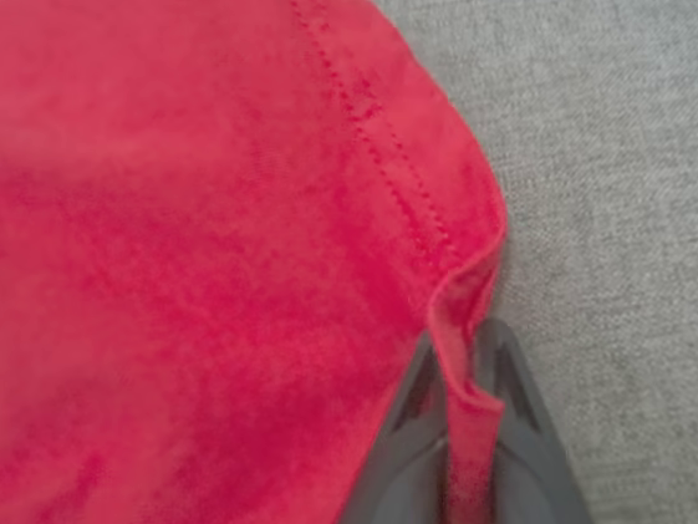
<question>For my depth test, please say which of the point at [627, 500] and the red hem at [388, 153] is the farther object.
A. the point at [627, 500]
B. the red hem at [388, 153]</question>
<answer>B</answer>
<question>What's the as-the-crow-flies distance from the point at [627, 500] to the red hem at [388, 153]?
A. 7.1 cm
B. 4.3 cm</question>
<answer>A</answer>
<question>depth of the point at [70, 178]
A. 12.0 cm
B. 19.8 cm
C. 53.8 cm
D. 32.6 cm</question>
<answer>A</answer>
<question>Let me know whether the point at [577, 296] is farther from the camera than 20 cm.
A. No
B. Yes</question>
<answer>A</answer>
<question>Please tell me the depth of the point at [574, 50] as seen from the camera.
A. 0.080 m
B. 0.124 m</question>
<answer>B</answer>
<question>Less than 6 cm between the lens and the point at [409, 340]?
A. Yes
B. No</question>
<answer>B</answer>
